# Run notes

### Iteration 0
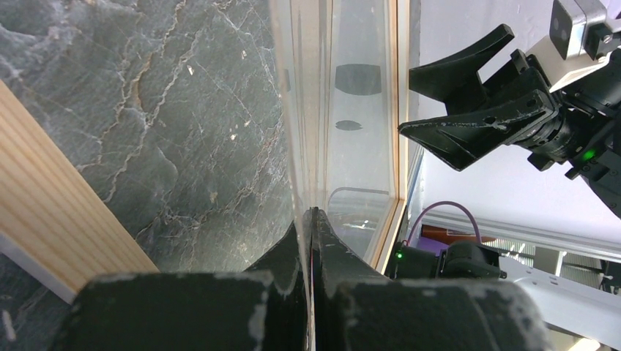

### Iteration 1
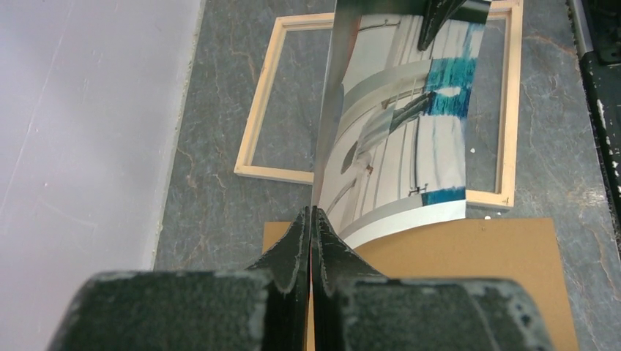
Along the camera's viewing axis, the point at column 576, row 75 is 45.4 centimetres out.
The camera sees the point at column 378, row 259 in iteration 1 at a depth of 45.2 centimetres.
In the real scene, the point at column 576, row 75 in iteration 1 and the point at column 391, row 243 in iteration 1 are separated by 36.1 centimetres, point to point.
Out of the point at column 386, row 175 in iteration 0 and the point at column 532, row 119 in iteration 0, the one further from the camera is the point at column 386, row 175 in iteration 0.
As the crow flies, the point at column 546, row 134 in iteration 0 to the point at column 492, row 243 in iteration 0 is 54.8 centimetres.
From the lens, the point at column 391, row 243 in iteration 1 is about 45.6 centimetres away.
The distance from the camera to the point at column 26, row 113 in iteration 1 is 42.6 centimetres.
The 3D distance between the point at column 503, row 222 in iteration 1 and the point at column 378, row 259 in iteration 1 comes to 17.4 centimetres.
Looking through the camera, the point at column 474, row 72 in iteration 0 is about 34.9 centimetres away.
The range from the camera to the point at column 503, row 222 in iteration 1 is 42.4 centimetres.
